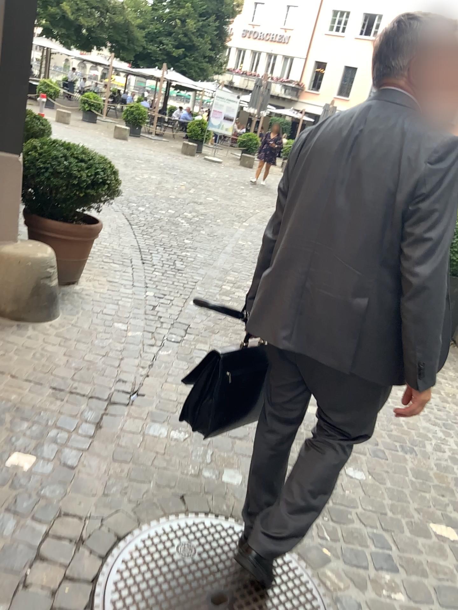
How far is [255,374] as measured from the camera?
1674 mm

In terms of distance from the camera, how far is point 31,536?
5.19 ft

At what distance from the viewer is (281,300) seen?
4.56ft

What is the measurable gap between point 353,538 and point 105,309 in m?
2.22

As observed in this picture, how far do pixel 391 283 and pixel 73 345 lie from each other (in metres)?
2.08

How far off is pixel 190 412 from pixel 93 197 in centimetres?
233

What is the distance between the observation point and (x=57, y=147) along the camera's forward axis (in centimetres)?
356

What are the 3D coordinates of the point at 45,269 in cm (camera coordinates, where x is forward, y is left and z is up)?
(298, 107, 17)

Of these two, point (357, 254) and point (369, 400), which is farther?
point (369, 400)

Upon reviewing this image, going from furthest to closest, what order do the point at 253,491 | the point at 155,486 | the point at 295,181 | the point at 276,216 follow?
the point at 155,486, the point at 253,491, the point at 276,216, the point at 295,181

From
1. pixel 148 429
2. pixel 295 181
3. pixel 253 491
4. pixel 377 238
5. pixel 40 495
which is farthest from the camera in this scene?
pixel 148 429

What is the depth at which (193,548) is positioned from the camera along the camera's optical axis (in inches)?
65.5

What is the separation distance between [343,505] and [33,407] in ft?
4.52

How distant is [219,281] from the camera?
461 cm

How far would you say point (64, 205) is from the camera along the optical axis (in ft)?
11.6

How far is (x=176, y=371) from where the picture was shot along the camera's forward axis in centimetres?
292

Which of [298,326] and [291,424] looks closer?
[298,326]

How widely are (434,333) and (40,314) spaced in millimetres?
2437

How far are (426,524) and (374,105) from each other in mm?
1643

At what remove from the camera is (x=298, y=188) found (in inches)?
53.3

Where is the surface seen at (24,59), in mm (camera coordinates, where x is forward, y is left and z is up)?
(2693, 1083, 1266)

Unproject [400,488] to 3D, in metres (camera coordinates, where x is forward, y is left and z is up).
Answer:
(2.25, -0.76, -0.84)

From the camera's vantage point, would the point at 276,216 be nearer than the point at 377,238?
No
